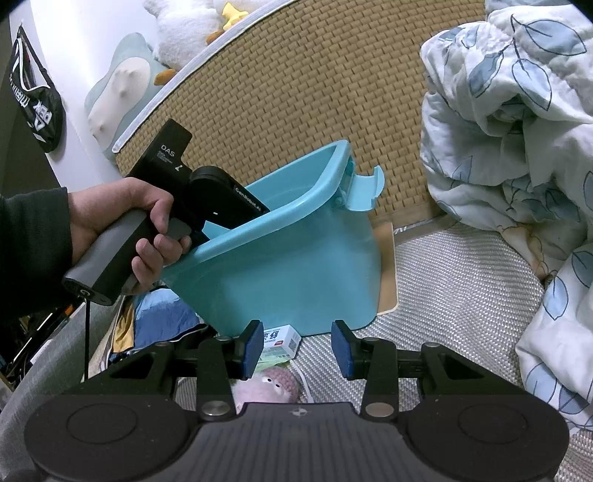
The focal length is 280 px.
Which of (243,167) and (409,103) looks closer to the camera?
(409,103)

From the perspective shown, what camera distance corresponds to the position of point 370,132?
1.266 ft

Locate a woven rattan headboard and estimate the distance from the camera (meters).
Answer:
(315,92), 0.391 meters

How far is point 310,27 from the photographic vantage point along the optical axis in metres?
0.342

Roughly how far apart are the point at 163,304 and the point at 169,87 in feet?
1.379

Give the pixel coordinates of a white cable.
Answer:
(305, 383)

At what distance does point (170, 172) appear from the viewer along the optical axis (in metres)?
0.211

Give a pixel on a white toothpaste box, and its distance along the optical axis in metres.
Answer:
[282,339], 0.275 metres

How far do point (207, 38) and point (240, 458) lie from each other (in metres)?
0.607

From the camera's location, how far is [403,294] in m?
0.277

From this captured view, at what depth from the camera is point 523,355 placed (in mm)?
127

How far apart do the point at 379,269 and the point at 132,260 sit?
0.866 feet

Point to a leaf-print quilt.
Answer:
(519,129)

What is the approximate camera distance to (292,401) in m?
0.214

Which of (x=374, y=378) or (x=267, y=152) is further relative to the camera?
(x=267, y=152)

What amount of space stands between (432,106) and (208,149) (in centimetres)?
38.8

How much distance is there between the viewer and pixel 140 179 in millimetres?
207

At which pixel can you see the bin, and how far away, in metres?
(289,267), 0.240 metres

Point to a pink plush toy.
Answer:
(267,386)

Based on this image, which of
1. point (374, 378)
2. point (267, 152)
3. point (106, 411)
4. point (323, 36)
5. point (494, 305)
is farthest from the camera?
point (267, 152)

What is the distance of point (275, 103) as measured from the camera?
0.415m

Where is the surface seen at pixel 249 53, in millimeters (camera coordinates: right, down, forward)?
(-78, -319, 384)

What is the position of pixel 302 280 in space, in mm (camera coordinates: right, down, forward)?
(5, 35, 247)
